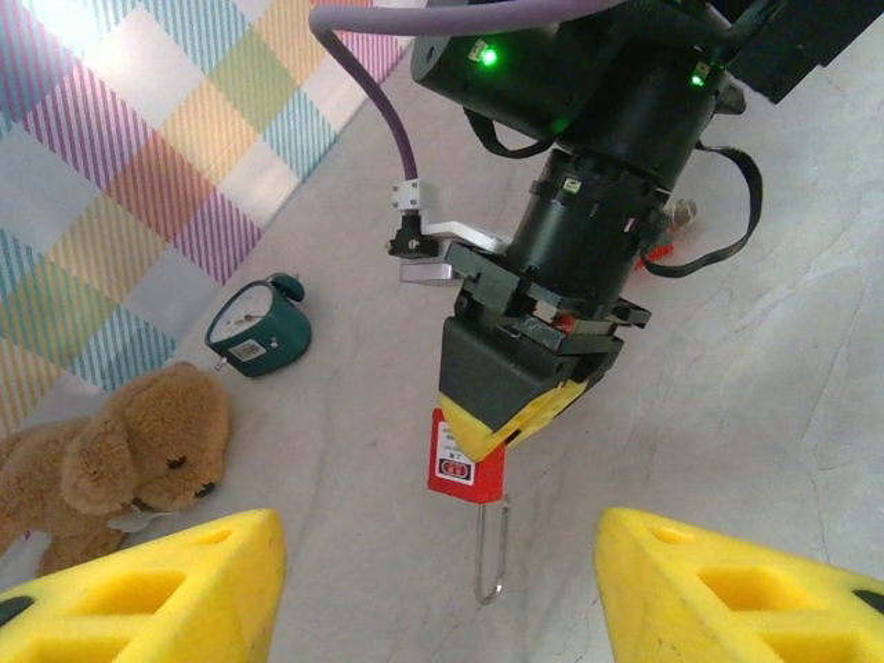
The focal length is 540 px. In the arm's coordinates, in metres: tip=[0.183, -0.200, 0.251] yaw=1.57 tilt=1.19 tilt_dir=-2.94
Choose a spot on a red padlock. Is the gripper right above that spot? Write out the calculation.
Red padlock: pixel (466, 468)
Spot straight below the gripper: below the picture
Gap right in the picture ~ -0.063 m
Gap up in the picture ~ 0.093 m
Picture right, in the arm's axes = (cos(yaw), sin(yaw)) = (cos(1.57), sin(1.57)) = (0.001, 1.000)
Picture up, in the arm's axes = (-sin(yaw), cos(yaw)) = (-1.000, 0.001)
Move = gap right * picture right + gap up * picture up = -0.063 * (0.001, 1.000) + 0.093 * (-1.000, 0.001) = (-0.093, -0.063) m
Goal = tip + move = (0.183, -0.200) + (-0.093, -0.063) = (0.090, -0.263) m
Length of the move = sqrt((-0.093)**2 + (-0.063)**2) = 0.112 m
Lined up (within 0.02 m)? 0.112 >= 0.02, so no
